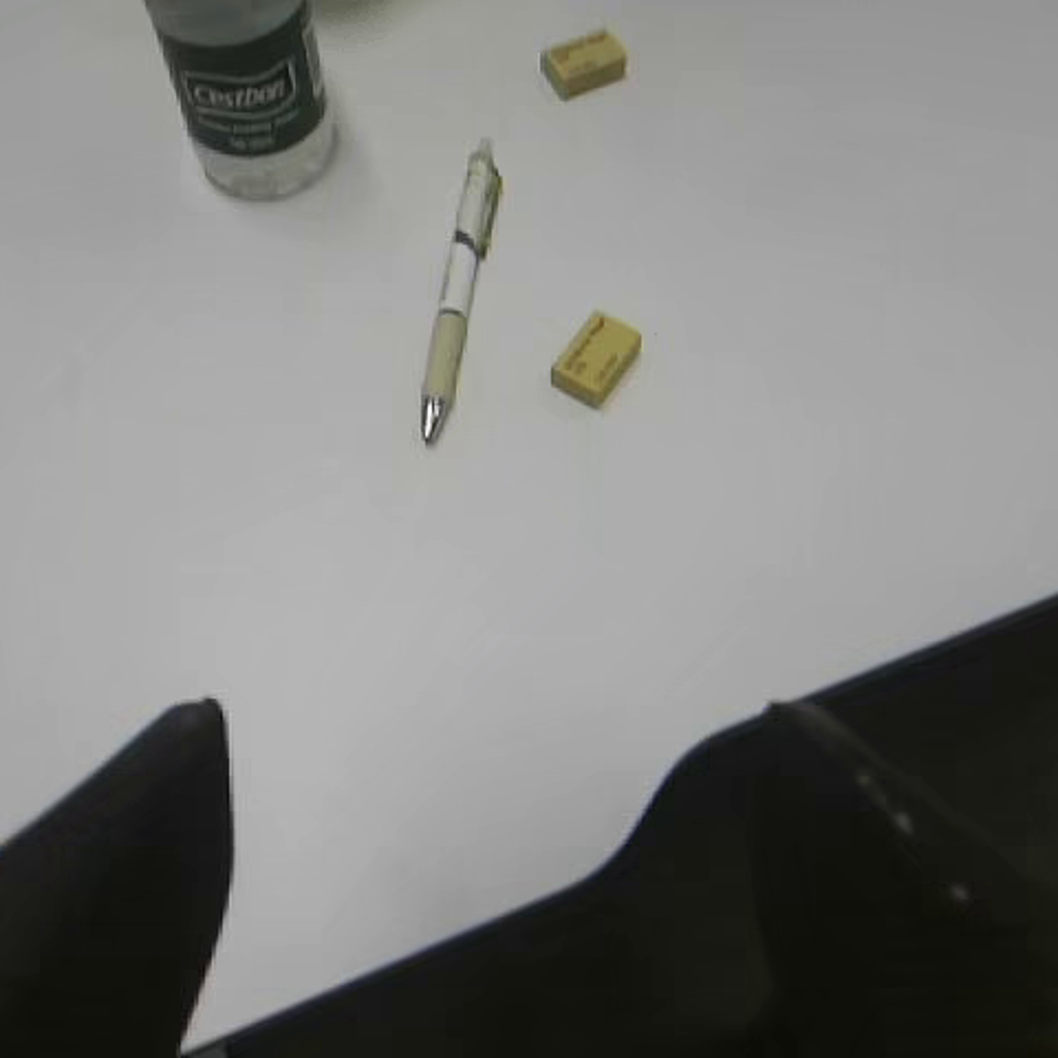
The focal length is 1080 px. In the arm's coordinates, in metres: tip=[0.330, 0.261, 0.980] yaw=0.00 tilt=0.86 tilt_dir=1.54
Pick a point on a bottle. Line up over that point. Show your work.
Bottle: pixel (245, 60)
Spot straight below the gripper: (441, 966)
Offset right in the image: about -0.078 m
Offset up in the image: about 0.286 m
Image right, in the arm's axes = (cos(yaw), sin(yaw)) = (cos(0.00), sin(0.00)) = (1.000, 0.000)
Image up, in the arm's axes = (-sin(yaw), cos(yaw)) = (0.000, 1.000)
Move = offset right * image right + offset up * image up = -0.078 * (1.000, 0.000) + 0.286 * (0.000, 1.000) = (-0.078, 0.286) m
Goal = tip + move = (0.330, 0.261) + (-0.078, 0.286) = (0.252, 0.547) m
Length of the move = sqrt((-0.078)^2 + 0.286^2) = 0.296 m
Lined up already (within 0.02 m)? 0.296 >= 0.02, so no
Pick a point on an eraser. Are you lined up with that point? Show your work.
Eraser: pixel (591, 364)
Spot straight below the gripper: (441, 966)
Offset right in the image: about 0.047 m
Offset up in the image: about 0.191 m
Image right, in the arm's axes = (cos(yaw), sin(yaw)) = (cos(0.00), sin(0.00)) = (1.000, 0.000)
Image up, in the arm's axes = (-sin(yaw), cos(yaw)) = (0.000, 1.000)
Move = offset right * image right + offset up * image up = 0.047 * (1.000, 0.000) + 0.191 * (0.000, 1.000) = (0.047, 0.191) m
Goal = tip + move = (0.330, 0.261) + (0.047, 0.191) = (0.377, 0.452) m
Length of the move = sqrt(0.047^2 + 0.191^2) = 0.197 m
Lined up (within 0.02 m)? 0.197 >= 0.02, so no
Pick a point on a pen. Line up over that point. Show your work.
Pen: pixel (486, 181)
Spot straight below the gripper: (441, 966)
Offset right in the image: about 0.010 m
Offset up in the image: about 0.286 m
Image right, in the arm's axes = (cos(yaw), sin(yaw)) = (cos(0.00), sin(0.00)) = (1.000, 0.000)
Image up, in the arm's axes = (-sin(yaw), cos(yaw)) = (0.000, 1.000)
Move = offset right * image right + offset up * image up = 0.010 * (1.000, 0.000) + 0.286 * (0.000, 1.000) = (0.010, 0.286) m
Goal = tip + move = (0.330, 0.261) + (0.010, 0.286) = (0.340, 0.547) m
Length of the move = sqrt(0.010^2 + 0.286^2) = 0.286 m
Lined up already (within 0.02 m)? 0.286 >= 0.02, so no
